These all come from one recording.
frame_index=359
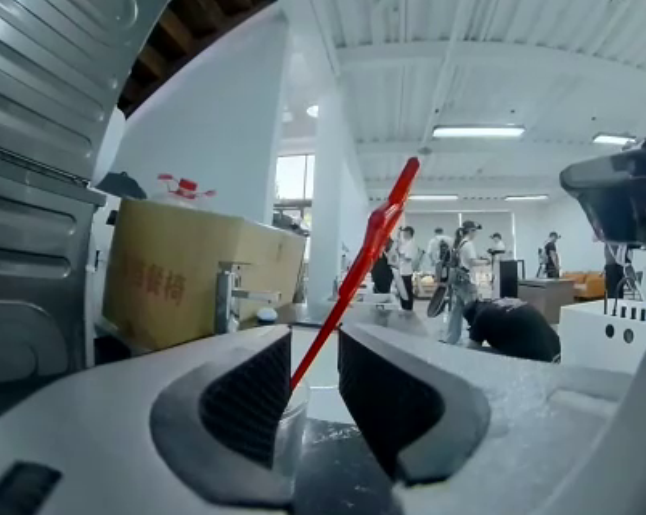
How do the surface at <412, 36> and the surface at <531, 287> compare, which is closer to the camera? the surface at <412, 36>
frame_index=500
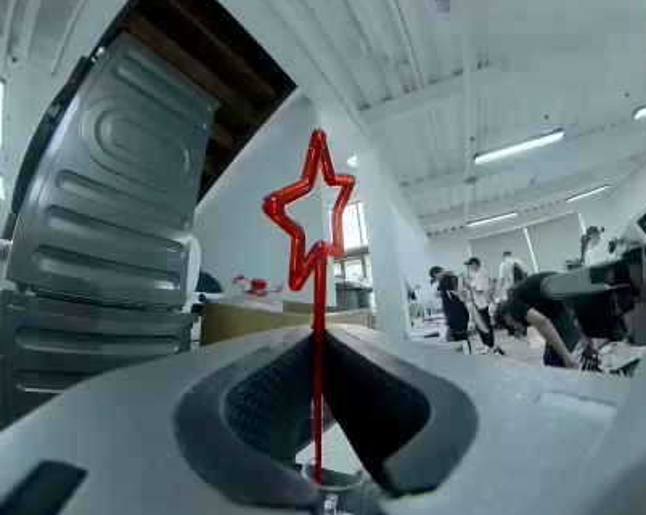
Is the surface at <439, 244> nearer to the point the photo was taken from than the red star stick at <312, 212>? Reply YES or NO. NO
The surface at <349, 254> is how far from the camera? ~13.9ft
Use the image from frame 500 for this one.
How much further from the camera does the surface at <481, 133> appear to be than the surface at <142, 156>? ~6.0ft
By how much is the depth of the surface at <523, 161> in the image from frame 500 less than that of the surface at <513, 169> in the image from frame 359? 3.1ft
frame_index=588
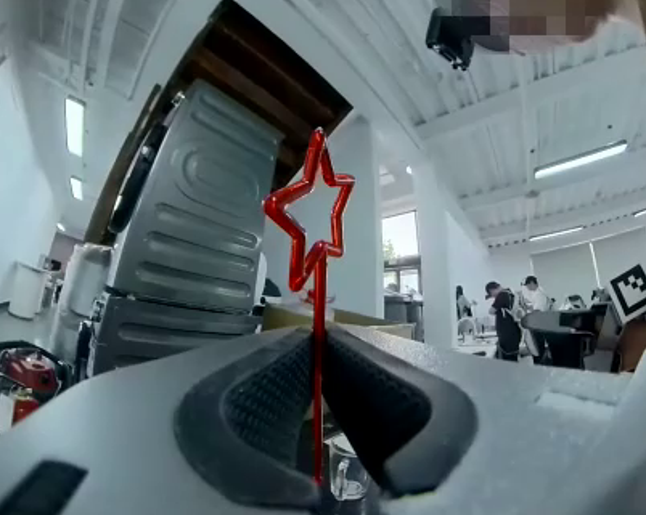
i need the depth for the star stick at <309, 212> ~6.7ft
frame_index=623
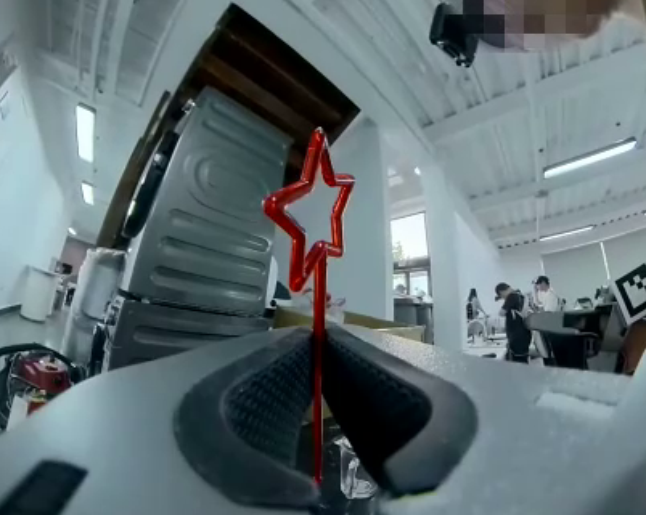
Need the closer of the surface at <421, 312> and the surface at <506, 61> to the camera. the surface at <506, 61>
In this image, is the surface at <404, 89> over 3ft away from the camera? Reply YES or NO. YES
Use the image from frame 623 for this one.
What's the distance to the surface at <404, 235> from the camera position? ~16.2ft
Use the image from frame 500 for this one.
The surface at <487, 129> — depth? ~7.6ft
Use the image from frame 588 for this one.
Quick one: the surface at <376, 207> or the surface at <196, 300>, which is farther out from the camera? the surface at <376, 207>
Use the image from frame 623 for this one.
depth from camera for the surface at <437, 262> ~7.0ft
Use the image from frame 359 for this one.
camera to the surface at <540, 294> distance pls ~8.5ft
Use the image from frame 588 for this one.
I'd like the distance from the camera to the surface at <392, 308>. ~6.1ft
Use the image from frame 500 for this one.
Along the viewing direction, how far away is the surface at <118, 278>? ~1.7ft
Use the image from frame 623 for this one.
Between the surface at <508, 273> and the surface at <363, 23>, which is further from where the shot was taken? the surface at <508, 273>
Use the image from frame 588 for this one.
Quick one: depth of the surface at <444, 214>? ~7.2ft
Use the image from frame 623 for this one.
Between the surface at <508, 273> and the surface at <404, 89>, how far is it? ~13.4ft
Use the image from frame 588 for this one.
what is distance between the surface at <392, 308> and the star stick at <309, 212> ~3.4ft
